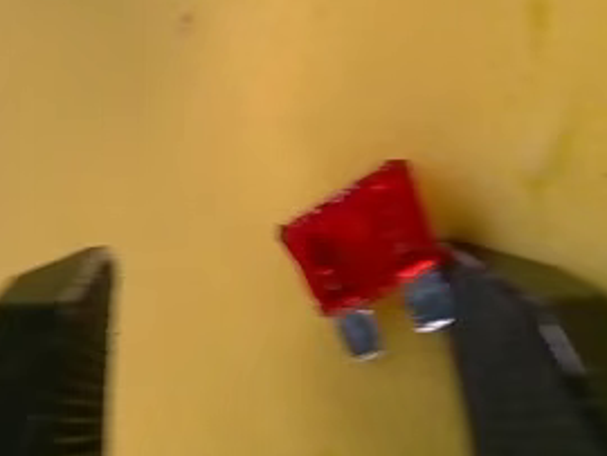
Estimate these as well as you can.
A straight line from the red fuse at <367, 248> to the point at <551, 326> would be 3.0 centimeters long.
The red fuse at <367, 248> sits 10.1 centimeters from the camera.
Of the point at <497, 126> and the point at <551, 326>, the one farther from the camera is the point at <497, 126>.
In camera coordinates, the point at <342, 421> has a depth of 11.0 centimeters.
From the viewpoint, the point at <309, 436> is farther than the point at <578, 14> by approximately 2.0 centimeters.
